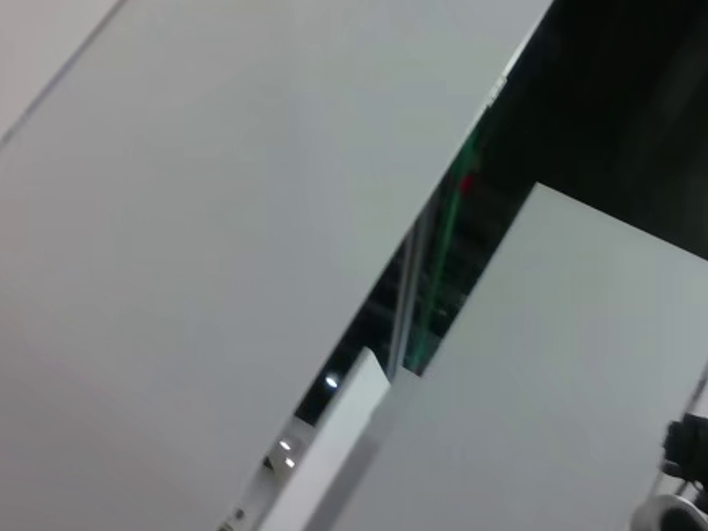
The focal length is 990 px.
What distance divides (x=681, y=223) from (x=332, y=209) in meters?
4.04

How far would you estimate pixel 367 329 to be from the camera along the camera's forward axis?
211.50 inches

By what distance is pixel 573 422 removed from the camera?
1.49 m

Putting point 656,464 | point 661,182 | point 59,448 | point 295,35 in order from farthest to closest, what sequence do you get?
1. point 661,182
2. point 656,464
3. point 295,35
4. point 59,448

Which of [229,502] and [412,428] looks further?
[412,428]

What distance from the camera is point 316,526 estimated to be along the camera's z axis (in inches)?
108.39

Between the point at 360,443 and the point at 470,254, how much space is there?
2791 mm

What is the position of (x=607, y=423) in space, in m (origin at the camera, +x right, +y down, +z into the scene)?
(0.379, 0.237, 1.493)

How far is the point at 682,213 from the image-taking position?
4715 mm

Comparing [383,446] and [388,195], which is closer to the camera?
[388,195]

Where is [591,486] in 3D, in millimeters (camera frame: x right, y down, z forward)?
(344, 320, 1452)

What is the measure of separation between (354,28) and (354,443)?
77.24 inches

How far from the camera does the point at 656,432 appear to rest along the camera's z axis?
58.59 inches

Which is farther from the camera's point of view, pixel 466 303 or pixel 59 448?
pixel 466 303

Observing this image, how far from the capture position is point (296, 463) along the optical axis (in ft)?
8.52

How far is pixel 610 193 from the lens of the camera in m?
4.78

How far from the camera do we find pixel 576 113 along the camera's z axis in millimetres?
4521

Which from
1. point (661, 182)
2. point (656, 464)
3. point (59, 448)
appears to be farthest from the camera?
point (661, 182)

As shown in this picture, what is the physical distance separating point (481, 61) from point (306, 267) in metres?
0.32

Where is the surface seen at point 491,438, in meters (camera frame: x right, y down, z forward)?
(0.204, 0.257, 1.484)

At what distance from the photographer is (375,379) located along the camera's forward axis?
9.689 feet

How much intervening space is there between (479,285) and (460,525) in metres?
0.39

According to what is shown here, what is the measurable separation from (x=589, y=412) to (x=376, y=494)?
1.123ft
